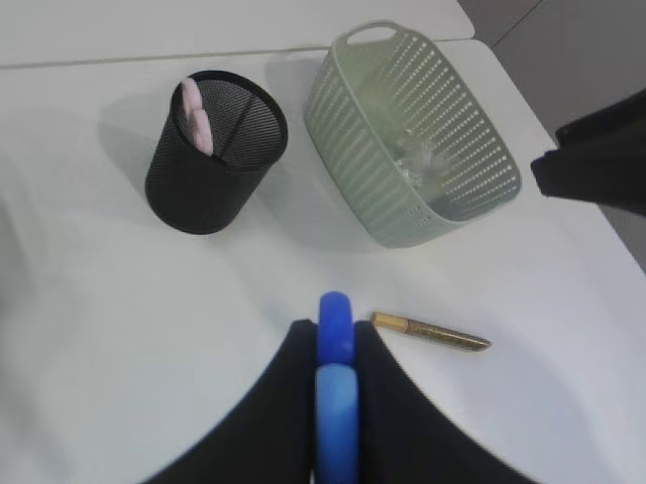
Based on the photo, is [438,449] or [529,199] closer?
[438,449]

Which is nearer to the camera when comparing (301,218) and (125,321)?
(125,321)

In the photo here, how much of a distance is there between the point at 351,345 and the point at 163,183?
29.6cm

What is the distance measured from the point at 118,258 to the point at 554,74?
1.17 metres

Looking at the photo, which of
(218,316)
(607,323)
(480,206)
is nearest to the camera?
(218,316)

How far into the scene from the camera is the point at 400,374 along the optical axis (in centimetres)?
9.2

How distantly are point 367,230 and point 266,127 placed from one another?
156 mm

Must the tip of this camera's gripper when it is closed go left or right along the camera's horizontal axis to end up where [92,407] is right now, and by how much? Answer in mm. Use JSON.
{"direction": "left", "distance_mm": 150}

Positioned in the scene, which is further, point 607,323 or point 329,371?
point 607,323

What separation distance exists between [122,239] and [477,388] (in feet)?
1.11

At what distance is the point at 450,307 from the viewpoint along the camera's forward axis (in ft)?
1.62

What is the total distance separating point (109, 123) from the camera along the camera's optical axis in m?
0.41

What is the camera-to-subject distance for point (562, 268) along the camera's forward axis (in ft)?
1.98

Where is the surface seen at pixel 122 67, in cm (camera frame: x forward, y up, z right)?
(44.1, 13.9, -17.8)

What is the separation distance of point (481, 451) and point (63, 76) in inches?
17.39

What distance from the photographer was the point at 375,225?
0.47 meters

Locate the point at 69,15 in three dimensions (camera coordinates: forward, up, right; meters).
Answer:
(0.439, 0.184, -0.224)

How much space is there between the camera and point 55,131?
1.266 feet

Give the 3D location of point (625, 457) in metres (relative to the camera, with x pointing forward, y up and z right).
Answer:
(0.511, -0.239, 0.308)

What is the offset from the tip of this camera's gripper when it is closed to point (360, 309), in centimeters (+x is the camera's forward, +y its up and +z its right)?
(32.3, -4.4, 3.0)

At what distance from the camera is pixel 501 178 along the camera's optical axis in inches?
19.68

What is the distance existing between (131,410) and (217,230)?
14.9 centimetres

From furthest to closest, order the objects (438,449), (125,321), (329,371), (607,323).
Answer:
(607,323) → (125,321) → (329,371) → (438,449)

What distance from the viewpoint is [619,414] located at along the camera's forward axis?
1.758 feet

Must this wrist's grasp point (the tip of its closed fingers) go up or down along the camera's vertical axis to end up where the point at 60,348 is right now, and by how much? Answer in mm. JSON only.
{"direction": "down", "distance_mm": 49}

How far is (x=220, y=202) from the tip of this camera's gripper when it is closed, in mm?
259

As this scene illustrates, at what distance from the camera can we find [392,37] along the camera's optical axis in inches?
20.07
